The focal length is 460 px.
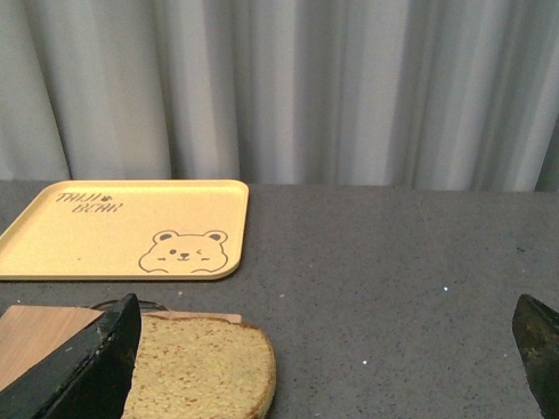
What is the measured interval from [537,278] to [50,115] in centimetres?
69.9

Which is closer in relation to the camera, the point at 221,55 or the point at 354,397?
the point at 354,397

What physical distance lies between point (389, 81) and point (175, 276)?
0.398 m

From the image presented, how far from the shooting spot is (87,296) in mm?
504

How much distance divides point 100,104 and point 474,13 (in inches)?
20.99

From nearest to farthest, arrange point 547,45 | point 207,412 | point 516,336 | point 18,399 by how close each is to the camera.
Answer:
point 18,399
point 516,336
point 207,412
point 547,45

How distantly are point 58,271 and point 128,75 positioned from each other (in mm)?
286

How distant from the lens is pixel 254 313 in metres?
0.478

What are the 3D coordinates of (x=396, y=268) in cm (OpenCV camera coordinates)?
(13.9, 7.0, 54.0)

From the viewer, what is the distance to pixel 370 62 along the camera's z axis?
2.102 feet

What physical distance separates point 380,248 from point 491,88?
11.67 inches

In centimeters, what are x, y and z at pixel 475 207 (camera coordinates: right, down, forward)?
(28.7, -0.3, 66.3)

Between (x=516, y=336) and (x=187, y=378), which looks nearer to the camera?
(x=516, y=336)

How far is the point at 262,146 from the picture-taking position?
2.414 ft

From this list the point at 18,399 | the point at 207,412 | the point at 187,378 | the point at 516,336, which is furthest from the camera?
the point at 187,378

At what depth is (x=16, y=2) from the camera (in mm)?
592

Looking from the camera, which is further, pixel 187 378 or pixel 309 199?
pixel 309 199

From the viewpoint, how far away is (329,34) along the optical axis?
64.7 centimetres

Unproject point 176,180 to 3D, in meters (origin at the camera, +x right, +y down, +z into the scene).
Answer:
(-0.163, -0.045, 0.719)

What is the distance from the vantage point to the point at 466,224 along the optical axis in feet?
2.045

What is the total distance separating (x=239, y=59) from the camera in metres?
0.670

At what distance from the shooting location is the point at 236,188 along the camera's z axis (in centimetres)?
70.4

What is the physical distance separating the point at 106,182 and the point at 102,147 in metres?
0.057
